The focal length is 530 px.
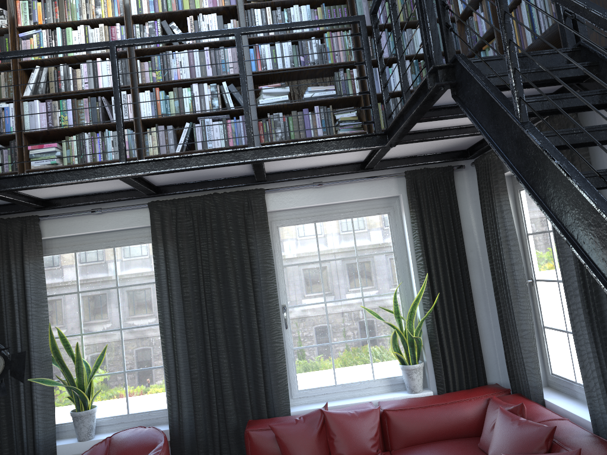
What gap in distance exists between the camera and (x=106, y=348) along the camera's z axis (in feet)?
14.1

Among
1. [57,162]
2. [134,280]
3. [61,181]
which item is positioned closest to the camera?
[61,181]

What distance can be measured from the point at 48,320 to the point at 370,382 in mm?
2615

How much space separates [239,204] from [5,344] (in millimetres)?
2090

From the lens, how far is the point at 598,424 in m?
2.89

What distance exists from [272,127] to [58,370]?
2.62 meters

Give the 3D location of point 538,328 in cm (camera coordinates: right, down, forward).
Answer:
(176, 92, 394)

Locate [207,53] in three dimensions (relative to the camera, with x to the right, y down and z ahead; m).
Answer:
(-0.76, -1.22, 4.19)

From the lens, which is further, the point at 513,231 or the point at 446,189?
the point at 446,189

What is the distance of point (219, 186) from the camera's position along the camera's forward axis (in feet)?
14.0

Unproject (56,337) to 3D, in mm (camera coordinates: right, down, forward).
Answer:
(-2005, 1069, 4265)

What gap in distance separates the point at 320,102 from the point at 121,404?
2.92 meters

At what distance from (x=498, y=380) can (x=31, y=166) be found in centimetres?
404

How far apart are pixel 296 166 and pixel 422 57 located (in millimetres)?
1374

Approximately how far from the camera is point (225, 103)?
415 cm

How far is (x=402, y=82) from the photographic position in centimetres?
295

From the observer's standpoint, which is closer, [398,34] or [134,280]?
[398,34]

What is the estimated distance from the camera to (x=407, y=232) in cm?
435

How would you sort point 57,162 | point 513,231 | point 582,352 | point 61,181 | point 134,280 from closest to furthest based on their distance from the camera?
point 582,352 → point 61,181 → point 513,231 → point 57,162 → point 134,280

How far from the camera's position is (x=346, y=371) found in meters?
4.34

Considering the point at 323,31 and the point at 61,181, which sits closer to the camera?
the point at 61,181

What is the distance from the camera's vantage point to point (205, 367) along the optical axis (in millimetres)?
4078

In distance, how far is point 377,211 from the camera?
4482 mm
